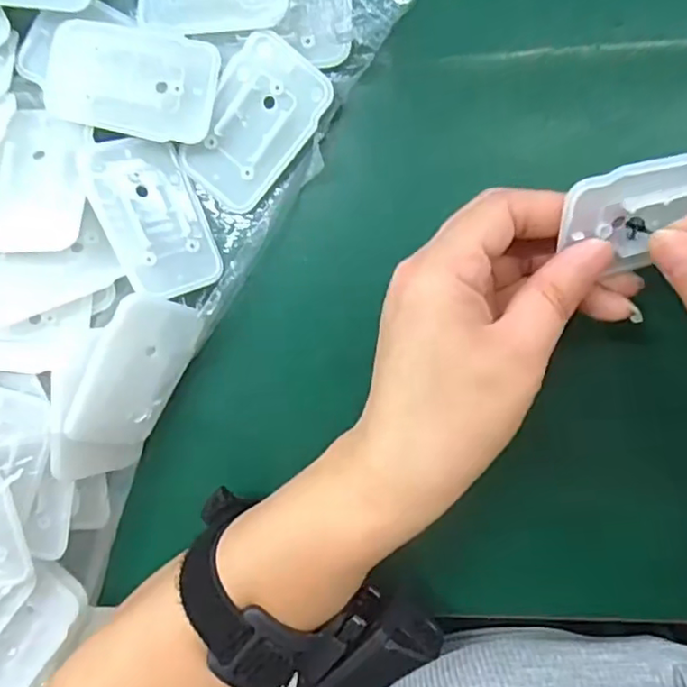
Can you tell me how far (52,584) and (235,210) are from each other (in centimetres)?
19.5

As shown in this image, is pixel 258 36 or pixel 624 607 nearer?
pixel 258 36

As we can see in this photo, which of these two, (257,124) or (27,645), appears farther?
(27,645)

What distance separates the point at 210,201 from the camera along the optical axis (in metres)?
0.272

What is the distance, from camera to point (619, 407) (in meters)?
0.298

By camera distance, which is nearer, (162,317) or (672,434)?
(162,317)

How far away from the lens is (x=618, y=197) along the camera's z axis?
0.203 meters

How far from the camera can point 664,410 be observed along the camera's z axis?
28.7cm

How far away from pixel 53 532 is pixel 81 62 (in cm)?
20.3

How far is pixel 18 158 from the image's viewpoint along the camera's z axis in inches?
9.63

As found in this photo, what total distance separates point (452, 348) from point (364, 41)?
0.145 metres

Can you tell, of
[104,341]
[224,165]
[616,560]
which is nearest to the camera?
[104,341]

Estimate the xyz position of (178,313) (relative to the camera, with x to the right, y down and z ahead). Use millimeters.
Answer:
(-71, -13, 258)

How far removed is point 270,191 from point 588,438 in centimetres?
19.7

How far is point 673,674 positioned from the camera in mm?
194

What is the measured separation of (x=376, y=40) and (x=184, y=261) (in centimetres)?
12.4

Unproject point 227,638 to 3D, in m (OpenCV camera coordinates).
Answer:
(-0.043, 0.108, 0.222)

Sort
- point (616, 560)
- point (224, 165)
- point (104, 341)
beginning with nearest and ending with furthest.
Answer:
point (104, 341) < point (224, 165) < point (616, 560)

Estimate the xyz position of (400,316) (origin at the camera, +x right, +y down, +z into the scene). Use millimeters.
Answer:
(19, -9, 198)

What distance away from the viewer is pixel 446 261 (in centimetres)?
19.4

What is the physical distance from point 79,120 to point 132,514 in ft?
0.578

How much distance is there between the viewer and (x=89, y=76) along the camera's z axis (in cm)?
25.1

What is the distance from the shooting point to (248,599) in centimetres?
22.2
